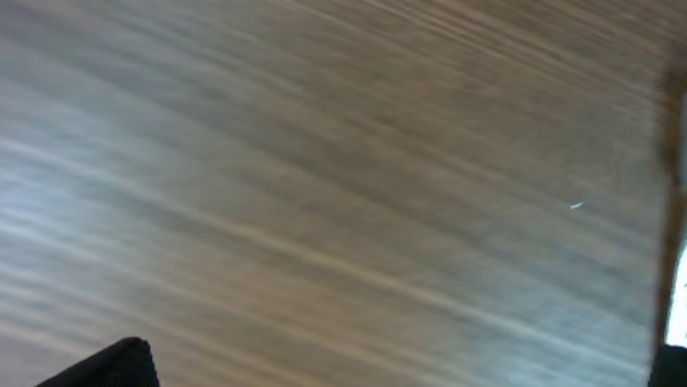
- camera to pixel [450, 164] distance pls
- ~17.1 cm
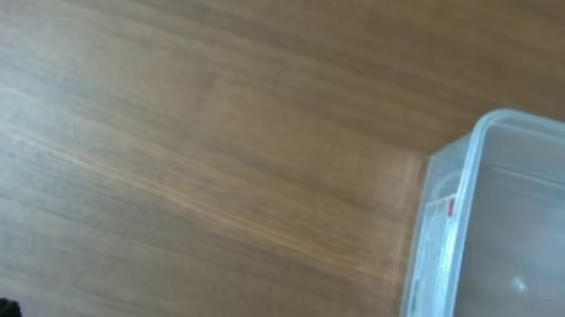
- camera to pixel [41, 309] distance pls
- ~37.4 cm
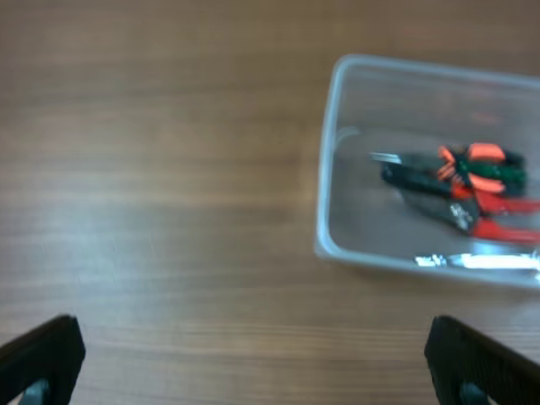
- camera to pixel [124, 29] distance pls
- ~44.9 cm
